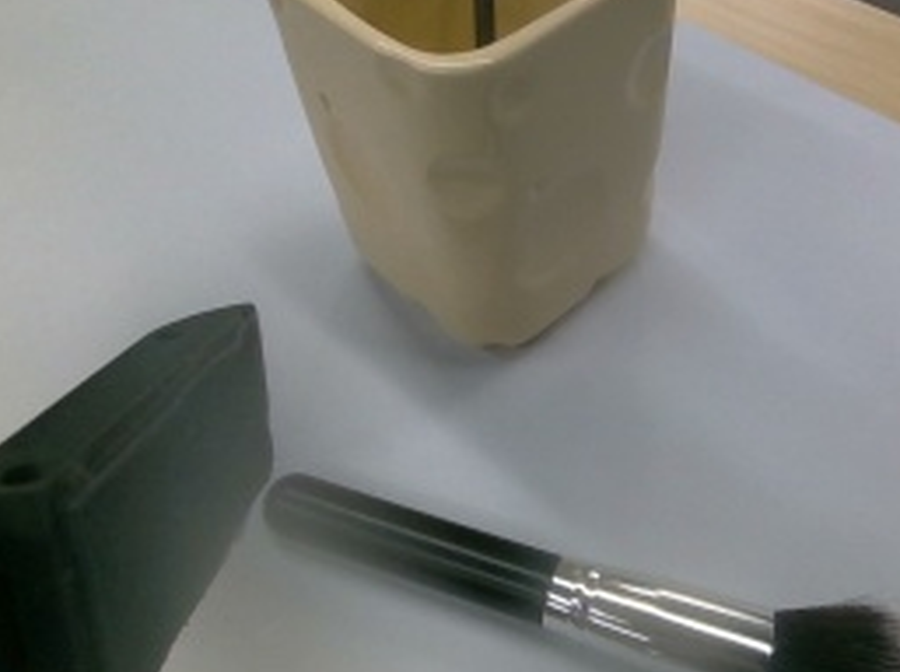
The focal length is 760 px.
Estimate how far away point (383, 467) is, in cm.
21.2
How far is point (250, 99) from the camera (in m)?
0.32
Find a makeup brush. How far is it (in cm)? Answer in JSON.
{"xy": [838, 652], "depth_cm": 15.8}
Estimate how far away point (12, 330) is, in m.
0.24
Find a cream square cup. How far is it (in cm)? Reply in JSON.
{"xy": [488, 145], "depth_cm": 16.4}
